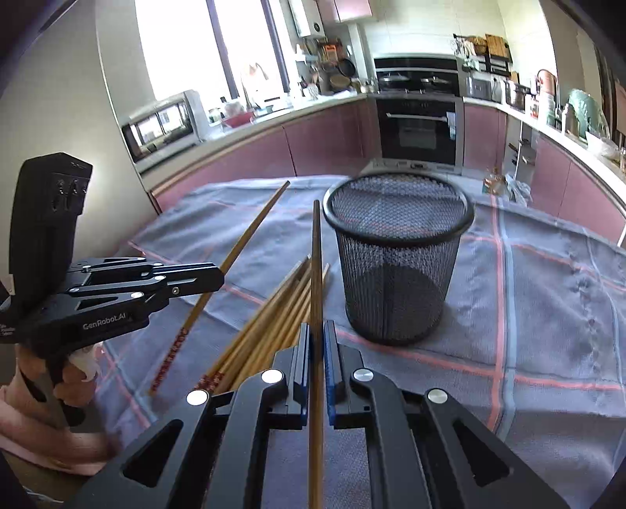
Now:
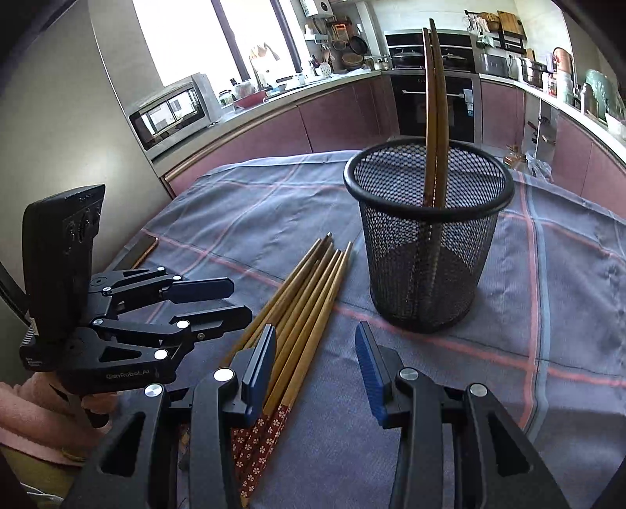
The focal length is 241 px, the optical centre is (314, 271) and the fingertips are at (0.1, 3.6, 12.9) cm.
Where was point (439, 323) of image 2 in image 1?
[409, 336]
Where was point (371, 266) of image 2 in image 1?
[346, 287]
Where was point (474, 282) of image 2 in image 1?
[440, 300]
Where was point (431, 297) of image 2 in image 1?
[400, 313]
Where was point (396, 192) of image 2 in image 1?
[374, 218]
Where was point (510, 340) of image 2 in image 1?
[477, 351]
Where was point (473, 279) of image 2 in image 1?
[440, 297]
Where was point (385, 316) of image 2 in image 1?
[359, 332]
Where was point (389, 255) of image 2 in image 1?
[361, 276]
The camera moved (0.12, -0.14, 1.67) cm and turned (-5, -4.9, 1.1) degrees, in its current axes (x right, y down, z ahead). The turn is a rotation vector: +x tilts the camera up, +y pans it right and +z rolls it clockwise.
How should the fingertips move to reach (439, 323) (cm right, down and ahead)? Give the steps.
Same point in image 1: (409, 336)
Lens distortion: too large to triangulate
Depth ≈ 13.5 cm
Right of the camera ≈ 7.9 cm
Down from the camera ≈ 3.3 cm
Offset = (right, down, depth) - fingertips = (7.9, 3.3, 13.5) - (0.1, 3.6, 12.9) = (7.8, -0.3, 0.6) cm
If I closed now, would that point be between the fingertips? no
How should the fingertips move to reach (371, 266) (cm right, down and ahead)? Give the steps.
Same point in image 1: (346, 287)
Lens distortion: small
Corrected for the turn = (346, 287) rotated by (5, 4.9, -1.1) degrees = (367, 265)
Disparity in x = 367 - 371 = -4 px, too small to triangulate
Depth ≈ 14.4 cm
Right of the camera = (x - centre x) * depth / focal length = (371 - 314) * 14.4 / 241 = 3.4 cm
Down from the camera = (y - centre y) * depth / focal length = (266 - 271) * 14.4 / 241 = -0.3 cm
Offset = (right, down, depth) - fingertips = (3.4, -0.3, 14.4) - (0.1, 3.6, 12.9) = (3.3, -3.9, 1.5) cm
If I closed now, would that point be between the fingertips? no
